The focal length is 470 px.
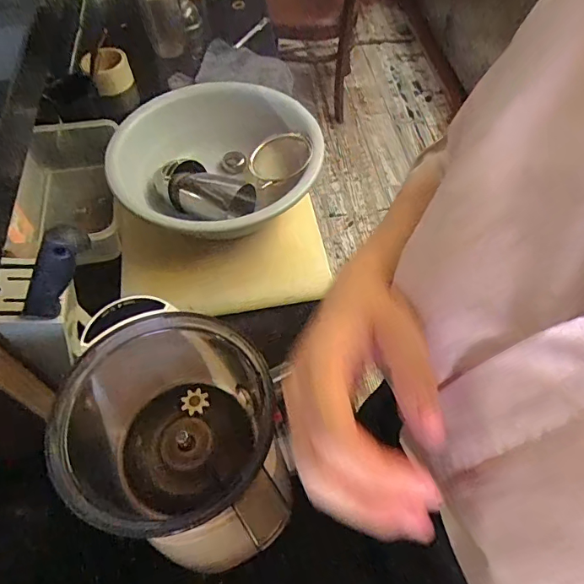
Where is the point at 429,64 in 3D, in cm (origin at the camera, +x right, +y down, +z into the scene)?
(75.7, -125.5, 260.1)

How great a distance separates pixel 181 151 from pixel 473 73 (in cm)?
196.3

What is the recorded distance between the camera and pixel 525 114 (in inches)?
9.04

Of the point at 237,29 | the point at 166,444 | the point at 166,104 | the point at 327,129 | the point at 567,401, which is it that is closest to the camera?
the point at 567,401

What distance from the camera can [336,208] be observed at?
1.987 metres

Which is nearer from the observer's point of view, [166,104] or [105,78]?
[166,104]

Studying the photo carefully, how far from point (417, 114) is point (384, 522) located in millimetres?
2459

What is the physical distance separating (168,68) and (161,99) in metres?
0.362

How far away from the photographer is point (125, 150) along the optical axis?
2.383 ft

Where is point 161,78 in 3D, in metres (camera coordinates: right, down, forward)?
(-0.290, -0.477, 1.050)

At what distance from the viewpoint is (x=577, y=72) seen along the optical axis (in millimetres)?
214

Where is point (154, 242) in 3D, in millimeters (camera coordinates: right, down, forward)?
(-205, -73, 699)

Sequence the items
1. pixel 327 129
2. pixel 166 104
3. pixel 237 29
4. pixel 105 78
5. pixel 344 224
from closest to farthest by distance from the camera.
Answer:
pixel 166 104
pixel 105 78
pixel 237 29
pixel 344 224
pixel 327 129

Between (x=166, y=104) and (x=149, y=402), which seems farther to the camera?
(x=166, y=104)

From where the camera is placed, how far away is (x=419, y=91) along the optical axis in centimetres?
246.2

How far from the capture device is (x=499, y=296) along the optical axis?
21.7cm

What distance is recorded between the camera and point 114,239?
65.9 centimetres

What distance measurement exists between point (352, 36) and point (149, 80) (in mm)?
1865

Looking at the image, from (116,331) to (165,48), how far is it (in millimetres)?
873

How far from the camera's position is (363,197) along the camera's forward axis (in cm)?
201.1

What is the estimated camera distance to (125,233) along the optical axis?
2.168 ft

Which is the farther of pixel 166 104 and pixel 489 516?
pixel 166 104

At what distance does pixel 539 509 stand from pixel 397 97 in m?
2.557
